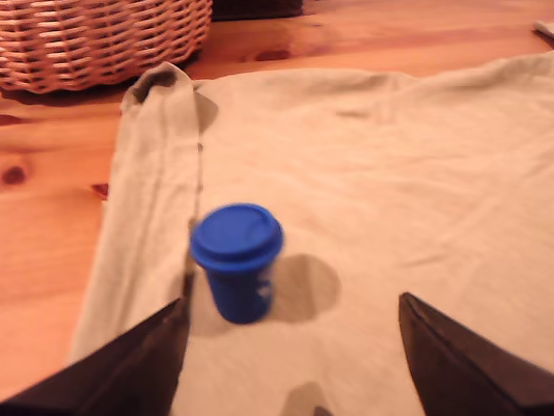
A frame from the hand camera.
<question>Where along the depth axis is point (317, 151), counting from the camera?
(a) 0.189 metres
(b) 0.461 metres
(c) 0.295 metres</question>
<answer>(c) 0.295 metres</answer>
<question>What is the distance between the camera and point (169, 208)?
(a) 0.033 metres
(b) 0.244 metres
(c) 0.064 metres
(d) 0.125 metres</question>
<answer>(b) 0.244 metres</answer>
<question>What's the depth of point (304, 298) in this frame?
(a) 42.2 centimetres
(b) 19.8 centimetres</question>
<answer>(b) 19.8 centimetres</answer>
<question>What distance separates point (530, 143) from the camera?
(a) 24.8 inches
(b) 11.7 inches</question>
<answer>(b) 11.7 inches</answer>
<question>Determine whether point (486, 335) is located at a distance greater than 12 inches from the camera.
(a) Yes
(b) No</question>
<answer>(b) No</answer>
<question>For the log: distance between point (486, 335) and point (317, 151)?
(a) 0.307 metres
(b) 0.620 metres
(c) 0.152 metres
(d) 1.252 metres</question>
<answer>(c) 0.152 metres</answer>
